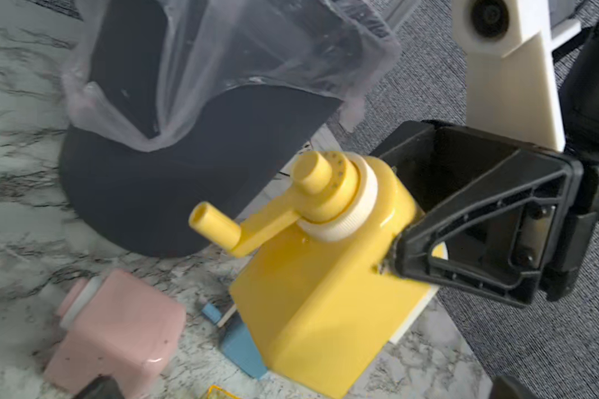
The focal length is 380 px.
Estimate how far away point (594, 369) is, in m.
0.621
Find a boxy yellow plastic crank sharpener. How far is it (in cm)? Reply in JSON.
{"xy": [318, 303], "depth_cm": 14.1}
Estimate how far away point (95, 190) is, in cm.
32.0
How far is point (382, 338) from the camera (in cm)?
15.8
